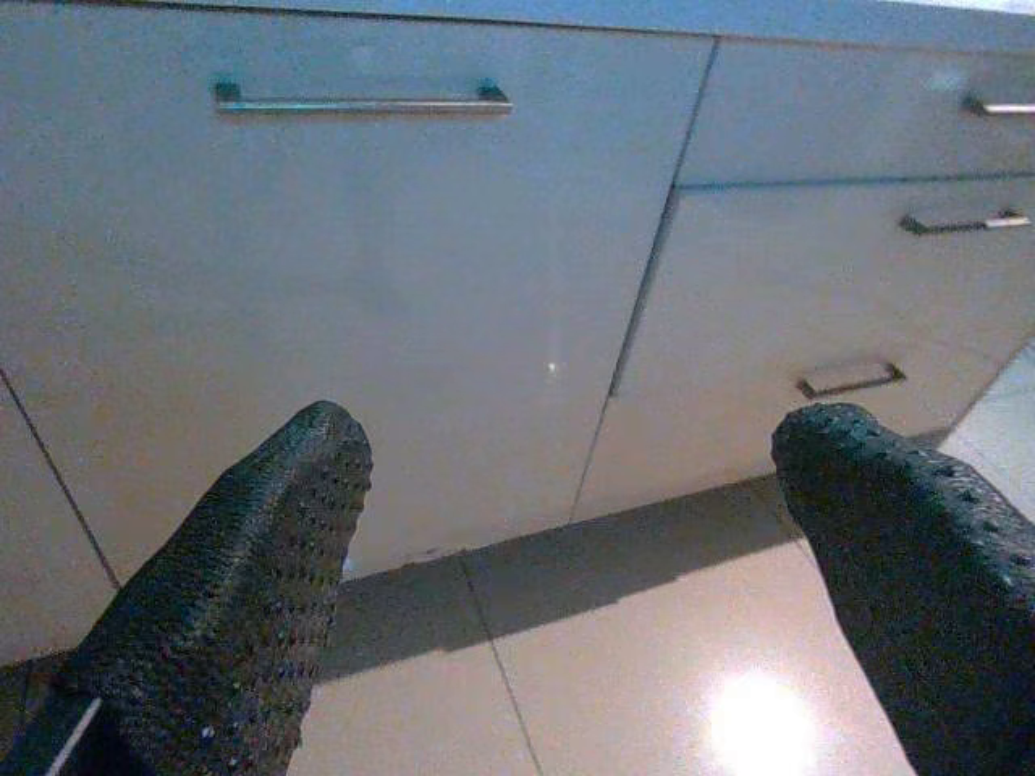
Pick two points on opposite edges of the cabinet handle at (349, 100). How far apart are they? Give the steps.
Physical span ≈ 19.3 cm
Opposite edges: (215, 100), (510, 100)
Span in the image = 510 - 215 = 295 px
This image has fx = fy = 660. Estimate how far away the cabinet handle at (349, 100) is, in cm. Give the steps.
Depth = focal length × physical span / span in the image = 660 × 19.3 / 295 = 43.2 cm
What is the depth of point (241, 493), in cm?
7.3
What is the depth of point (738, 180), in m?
0.618
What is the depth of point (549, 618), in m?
0.936
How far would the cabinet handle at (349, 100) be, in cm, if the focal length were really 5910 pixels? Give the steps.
Depth = focal length × physical span / span in the image = 5910 × 19.3 / 295 = 386.7 cm
